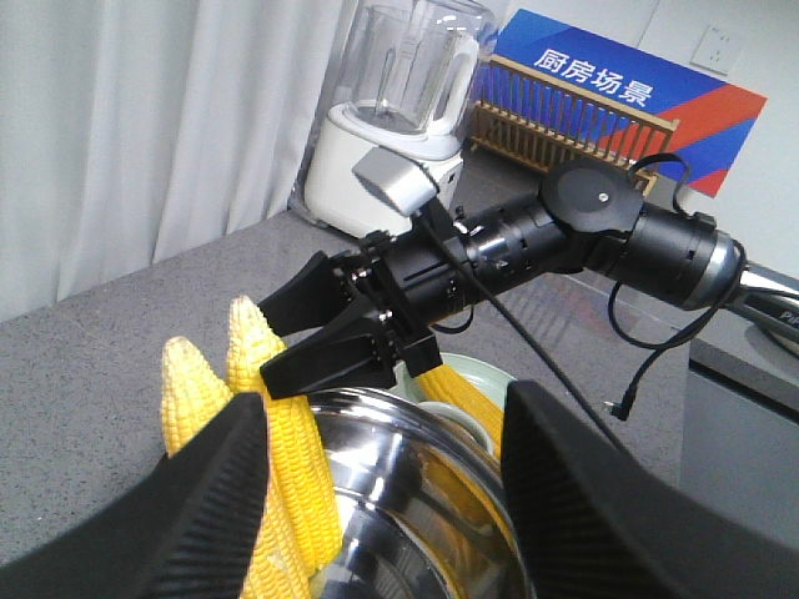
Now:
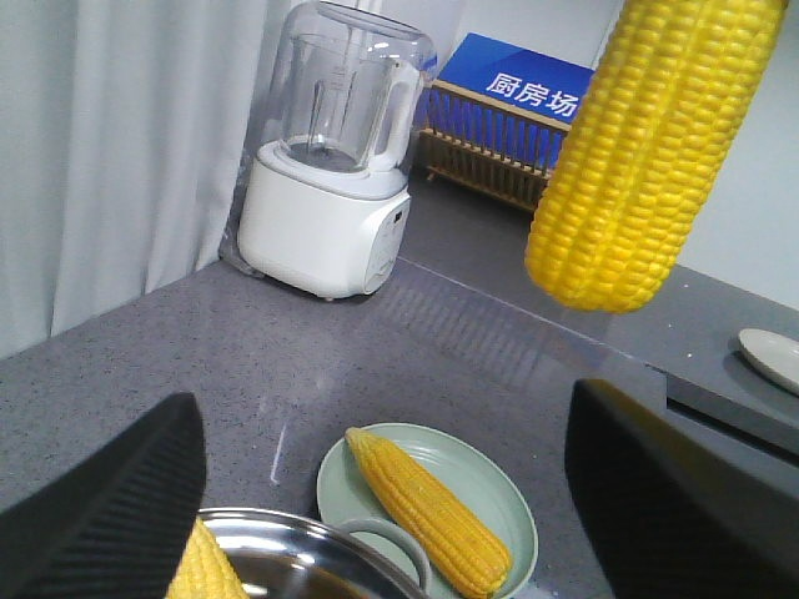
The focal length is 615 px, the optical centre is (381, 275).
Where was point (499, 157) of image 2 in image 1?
[544, 130]
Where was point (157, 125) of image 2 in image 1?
[250, 83]
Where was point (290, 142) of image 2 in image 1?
[358, 105]
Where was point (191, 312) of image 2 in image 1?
[267, 252]
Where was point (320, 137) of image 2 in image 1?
[385, 102]
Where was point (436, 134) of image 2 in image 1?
[483, 105]
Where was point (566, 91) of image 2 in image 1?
[611, 69]
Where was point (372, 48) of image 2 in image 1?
[441, 20]
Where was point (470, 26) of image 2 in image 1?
[520, 3]
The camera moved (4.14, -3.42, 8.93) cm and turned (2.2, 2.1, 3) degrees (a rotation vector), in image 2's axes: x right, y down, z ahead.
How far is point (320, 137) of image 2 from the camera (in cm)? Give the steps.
Same point in image 1: (385, 102)
Lens distortion: small
Without the rotation = (385, 102) rotated by (-2.2, -2.1, -3) degrees = (354, 128)
Disparity in x = 354 − 320 = 34 px
Pixels from centre = 354 − 381 = -27 px
Depth = (focal length × move right − pixels from centre × move ahead) / disparity = (615 × 4.14 − (-27) × 8.93) / 34 = (2546.1 − (-241.11)) / 34 = 2787.21 / 34 = 82.0 cm
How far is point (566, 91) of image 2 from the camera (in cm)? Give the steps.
Same point in image 1: (611, 69)
Lens distortion: small
Without the rotation = (611, 69) rotated by (-2.2, -2.1, -3) degrees = (573, 86)
Disparity in x = 573 − 566 = 7 px, too small to triangulate
Depth by eye ≈ 133.6 cm
